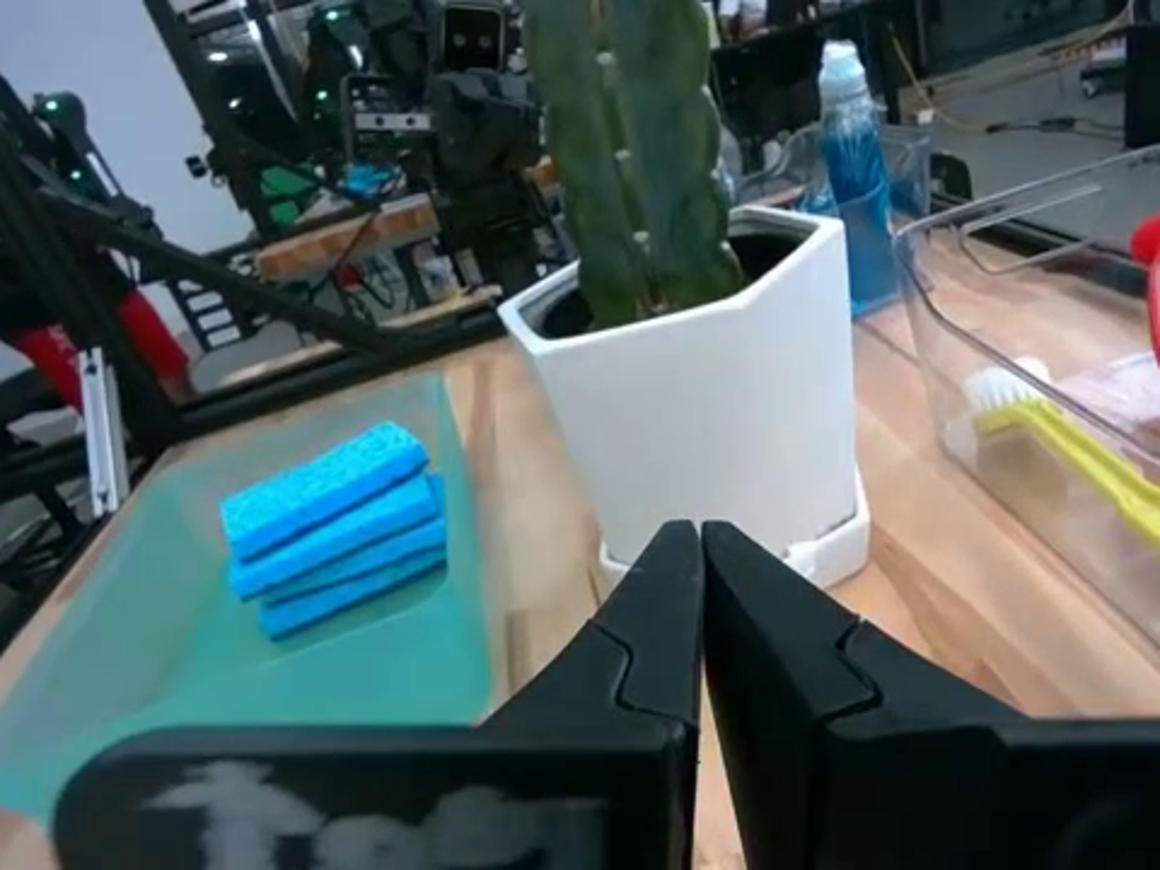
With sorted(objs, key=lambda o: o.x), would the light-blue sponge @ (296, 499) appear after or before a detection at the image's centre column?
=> before
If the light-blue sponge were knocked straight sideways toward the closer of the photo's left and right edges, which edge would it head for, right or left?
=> left
